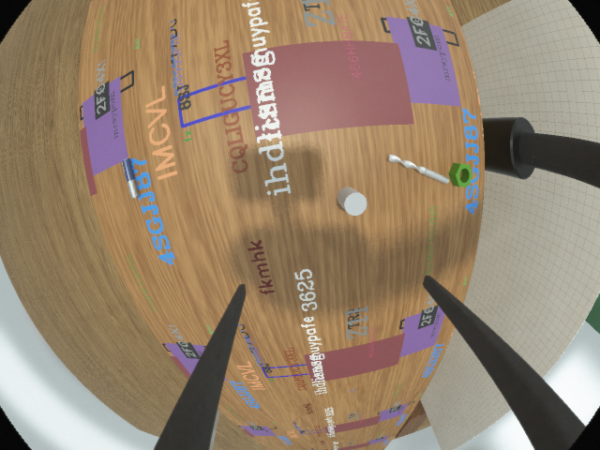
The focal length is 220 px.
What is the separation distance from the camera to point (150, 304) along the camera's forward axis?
9.74 inches

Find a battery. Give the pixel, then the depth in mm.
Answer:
(130, 178), 182 mm

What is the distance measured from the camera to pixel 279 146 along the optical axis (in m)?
0.190

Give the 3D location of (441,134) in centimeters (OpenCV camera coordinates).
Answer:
(15.3, -9.8, 18.8)

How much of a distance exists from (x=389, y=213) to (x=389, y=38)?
190 millimetres

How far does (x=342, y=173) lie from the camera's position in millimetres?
201

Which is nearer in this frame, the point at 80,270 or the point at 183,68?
the point at 183,68

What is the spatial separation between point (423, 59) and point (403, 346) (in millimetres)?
403

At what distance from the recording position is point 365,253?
230 millimetres

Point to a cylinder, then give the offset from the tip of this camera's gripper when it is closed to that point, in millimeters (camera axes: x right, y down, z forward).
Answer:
(352,201), offset (26, -46, 93)

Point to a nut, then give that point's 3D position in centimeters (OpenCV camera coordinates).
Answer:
[464, 175], at (19.1, -5.7, 19.8)

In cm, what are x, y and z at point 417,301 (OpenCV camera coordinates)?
(16.3, 10.6, 26.0)

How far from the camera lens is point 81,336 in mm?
1160

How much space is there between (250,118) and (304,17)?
0.123 meters

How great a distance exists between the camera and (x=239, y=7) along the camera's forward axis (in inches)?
5.38

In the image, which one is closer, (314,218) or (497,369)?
(497,369)

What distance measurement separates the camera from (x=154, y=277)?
9.14 inches

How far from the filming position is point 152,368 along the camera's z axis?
48.32 inches

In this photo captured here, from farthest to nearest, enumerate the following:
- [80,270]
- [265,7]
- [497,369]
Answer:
[80,270] → [265,7] → [497,369]

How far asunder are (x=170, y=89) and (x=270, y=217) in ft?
0.567
